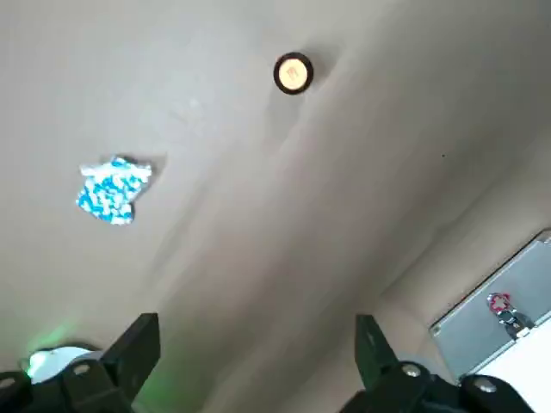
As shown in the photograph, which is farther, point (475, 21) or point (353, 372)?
point (353, 372)

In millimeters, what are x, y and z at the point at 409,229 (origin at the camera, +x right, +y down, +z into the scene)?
(203, 28, 512)

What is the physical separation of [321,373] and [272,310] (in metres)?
0.18

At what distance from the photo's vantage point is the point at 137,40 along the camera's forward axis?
42.5 cm

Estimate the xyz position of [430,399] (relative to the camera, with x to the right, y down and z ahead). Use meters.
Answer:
(0.041, 0.051, 0.089)

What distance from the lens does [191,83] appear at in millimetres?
442

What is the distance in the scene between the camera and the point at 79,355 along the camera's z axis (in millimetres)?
637

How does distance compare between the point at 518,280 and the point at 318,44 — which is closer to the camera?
the point at 318,44

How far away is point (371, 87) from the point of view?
0.43 meters

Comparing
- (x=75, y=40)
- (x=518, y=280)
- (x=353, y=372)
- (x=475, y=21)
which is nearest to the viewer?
(x=475, y=21)

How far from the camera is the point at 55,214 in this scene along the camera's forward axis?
53.1 cm

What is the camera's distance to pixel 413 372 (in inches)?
3.66

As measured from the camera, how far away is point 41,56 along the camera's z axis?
0.44 m

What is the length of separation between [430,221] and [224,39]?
0.39 m

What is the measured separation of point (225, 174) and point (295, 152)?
108mm

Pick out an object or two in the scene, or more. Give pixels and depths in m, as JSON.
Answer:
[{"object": "box", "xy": [507, 318], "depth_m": 0.470}]

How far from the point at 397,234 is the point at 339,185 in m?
0.12

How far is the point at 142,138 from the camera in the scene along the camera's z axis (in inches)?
18.74
